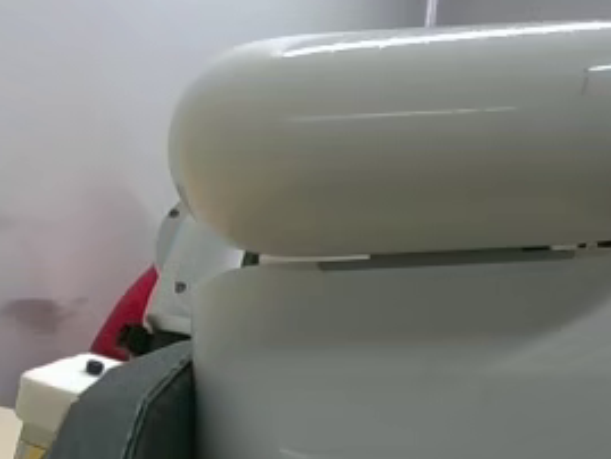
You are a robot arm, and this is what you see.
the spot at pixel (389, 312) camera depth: 8.7 cm.
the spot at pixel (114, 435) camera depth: 7.5 cm.
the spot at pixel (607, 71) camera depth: 7.9 cm.
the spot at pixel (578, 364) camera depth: 8.3 cm.
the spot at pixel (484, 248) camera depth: 8.8 cm.
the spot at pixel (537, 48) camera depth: 8.1 cm.
